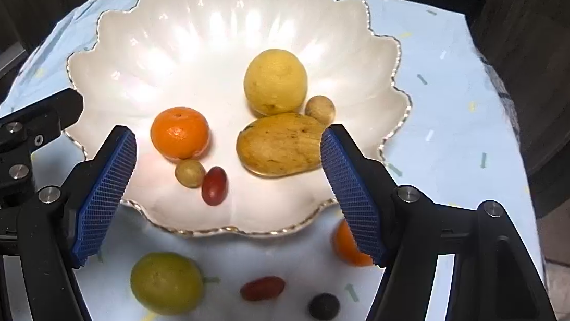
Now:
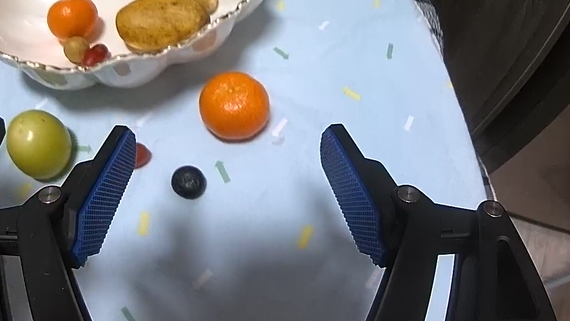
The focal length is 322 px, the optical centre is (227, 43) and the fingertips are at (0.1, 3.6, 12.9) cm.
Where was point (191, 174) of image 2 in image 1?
[326, 300]
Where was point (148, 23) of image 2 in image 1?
[280, 156]
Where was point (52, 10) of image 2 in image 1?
[160, 129]
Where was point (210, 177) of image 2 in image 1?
[343, 299]
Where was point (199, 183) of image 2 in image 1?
[333, 307]
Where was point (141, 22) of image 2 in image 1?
[272, 154]
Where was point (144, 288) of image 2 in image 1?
out of view
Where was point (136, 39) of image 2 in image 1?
[265, 170]
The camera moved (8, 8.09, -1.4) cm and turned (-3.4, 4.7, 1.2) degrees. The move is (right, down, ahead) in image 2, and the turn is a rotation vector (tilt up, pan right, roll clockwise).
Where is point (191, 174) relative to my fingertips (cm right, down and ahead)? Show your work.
Match in image 1: (326, 300)
Lens distortion: too large to triangulate
Depth by eye: about 18.1 cm
Right of the camera: about -2.2 cm
Down from the camera: about 7.9 cm
Offset = (right, down, depth) - fingertips = (-2.2, 7.9, 18.1) - (0.1, 3.6, 12.9) = (-2.3, 4.3, 5.2) cm
Between the fingers? no
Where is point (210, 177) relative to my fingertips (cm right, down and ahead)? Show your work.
Match in image 1: (343, 299)
Lens distortion: too large to triangulate
Depth by eye: about 19.0 cm
Right of the camera: about -1.1 cm
Down from the camera: about 8.4 cm
Offset = (right, down, depth) - fingertips = (-1.1, 8.4, 19.0) - (0.1, 3.6, 12.9) = (-1.2, 4.8, 6.1) cm
Between the fingers? no
